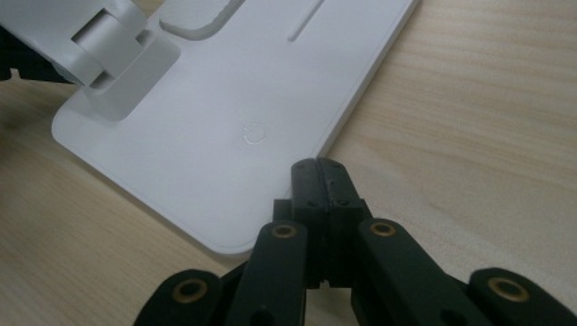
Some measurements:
Depth of the spot at pixel x=441, y=173 from the viewer, in m? Round it. Tell me briefly.
Close to 0.11 meters.
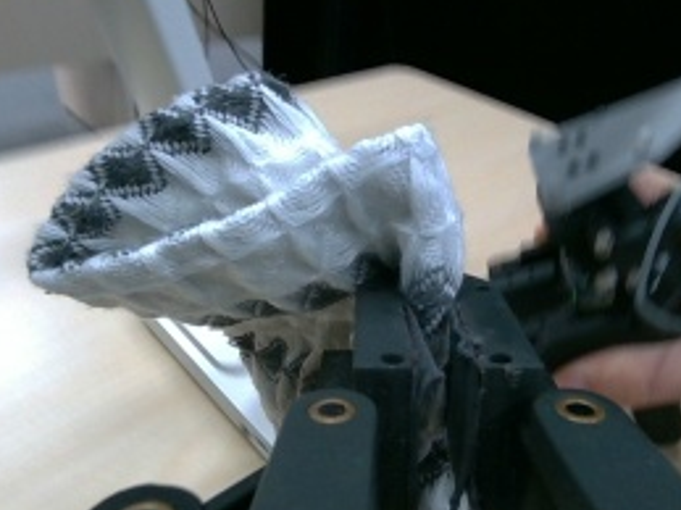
Depth of the spot at pixel x=248, y=61 from the viewer, in m? Round it. Tell me briefly.
Close to 1.87 meters.
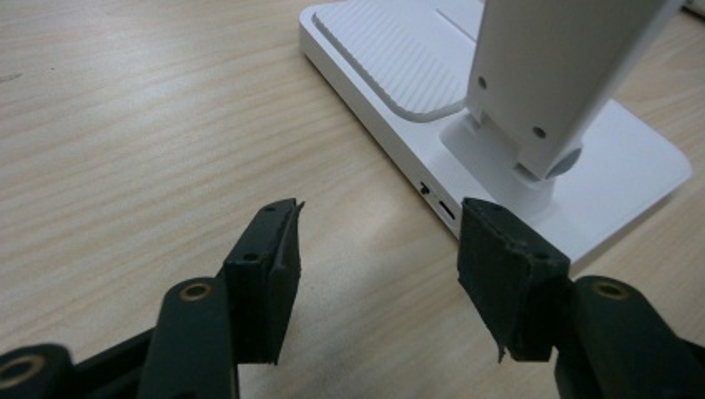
Depth of the spot at pixel x=296, y=208 from the viewer, in m? Round it. Tell me briefly.
Close to 0.10 meters.
